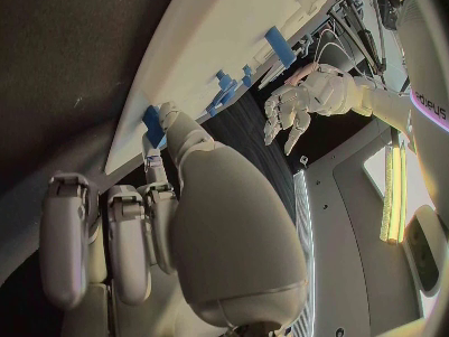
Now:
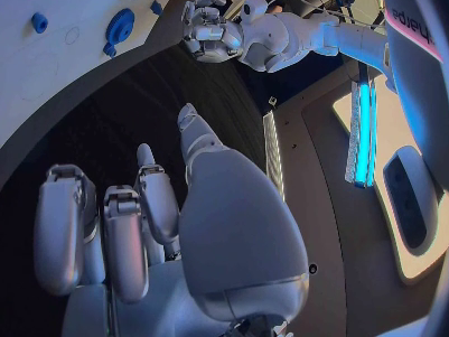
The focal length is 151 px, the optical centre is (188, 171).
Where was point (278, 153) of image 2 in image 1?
[308, 212]
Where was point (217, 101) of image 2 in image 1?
[255, 158]
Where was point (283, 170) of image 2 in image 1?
[314, 232]
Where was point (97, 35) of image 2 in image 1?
[211, 97]
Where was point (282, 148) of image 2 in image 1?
[314, 209]
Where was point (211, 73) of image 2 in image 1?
[249, 130]
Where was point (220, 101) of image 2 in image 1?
[257, 158]
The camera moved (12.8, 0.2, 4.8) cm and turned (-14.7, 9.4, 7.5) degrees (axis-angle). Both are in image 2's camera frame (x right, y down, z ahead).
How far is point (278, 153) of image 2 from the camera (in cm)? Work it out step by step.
Same point in image 1: (308, 212)
Lens distortion: too large to triangulate
Estimated depth: about 200.7 cm
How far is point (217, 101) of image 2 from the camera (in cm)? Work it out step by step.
Same point in image 1: (255, 158)
Lens distortion: too large to triangulate
Estimated depth: about 161.3 cm
